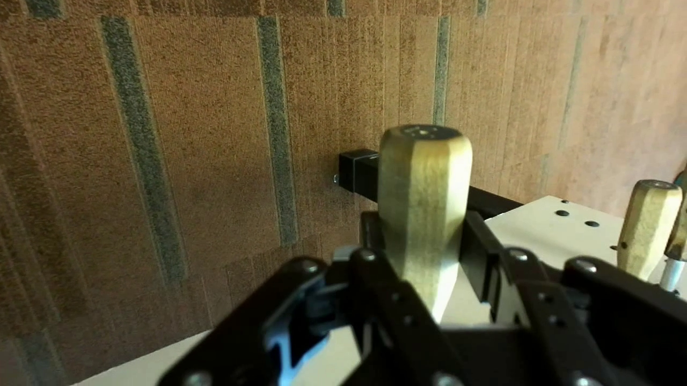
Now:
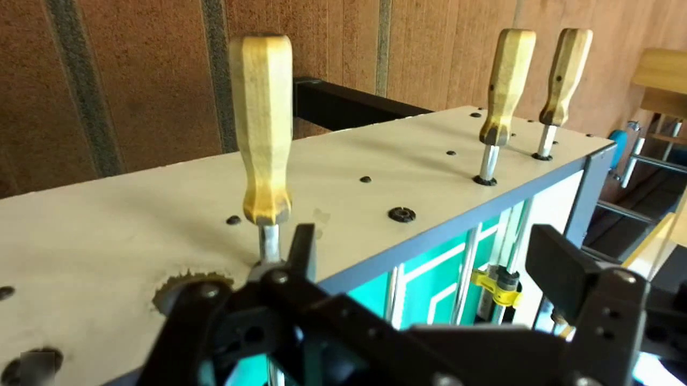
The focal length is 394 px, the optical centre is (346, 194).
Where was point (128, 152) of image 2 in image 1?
[189, 238]
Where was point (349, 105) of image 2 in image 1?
hidden
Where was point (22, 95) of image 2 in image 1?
[95, 193]
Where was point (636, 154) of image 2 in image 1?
out of view
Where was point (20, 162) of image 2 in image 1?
[88, 257]
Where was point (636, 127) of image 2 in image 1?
out of view
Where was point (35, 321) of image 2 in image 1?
out of view
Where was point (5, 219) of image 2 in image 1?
out of view
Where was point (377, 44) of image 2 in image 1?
[433, 110]
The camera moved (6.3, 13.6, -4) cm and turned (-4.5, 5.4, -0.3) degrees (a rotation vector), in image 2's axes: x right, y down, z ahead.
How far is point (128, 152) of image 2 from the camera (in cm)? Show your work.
In image 1: (189, 238)
Lens distortion: small
Corrected for the turn = (189, 238) rotated by (4.5, -5.4, 0.3) degrees = (145, 207)
Parallax in y = 207 - 152 = 55 px
Pixels from centre = 207 - 194 = 13 px
Depth = (focal length * move down - pixels from centre * move ahead) / parallax = (394 * 13.6 - 13 * (-4)) / 55 = (5358.4 - (-52)) / 55 = 5410.4 / 55 = 98.4 cm
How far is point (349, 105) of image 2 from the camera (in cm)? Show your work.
In image 1: hidden, so can't triangulate
Estimated depth ~ 99.2 cm
